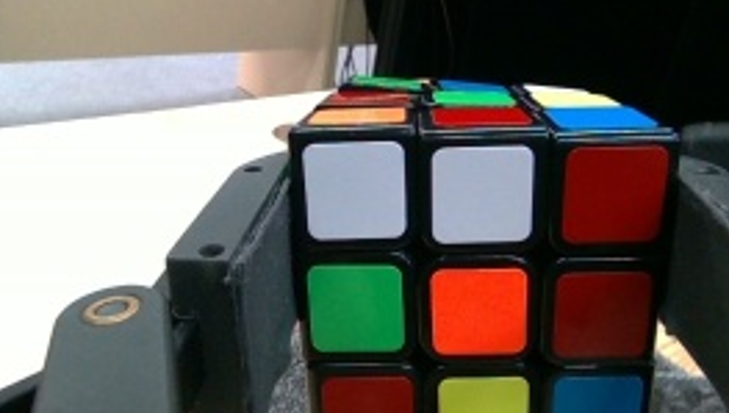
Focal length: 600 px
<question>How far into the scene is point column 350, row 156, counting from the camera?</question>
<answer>8.8 cm</answer>
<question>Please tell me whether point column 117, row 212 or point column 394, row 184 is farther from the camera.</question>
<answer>point column 117, row 212</answer>
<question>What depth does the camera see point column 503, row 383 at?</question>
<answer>9.7 cm</answer>
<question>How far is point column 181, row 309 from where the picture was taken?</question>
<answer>7.6 cm</answer>
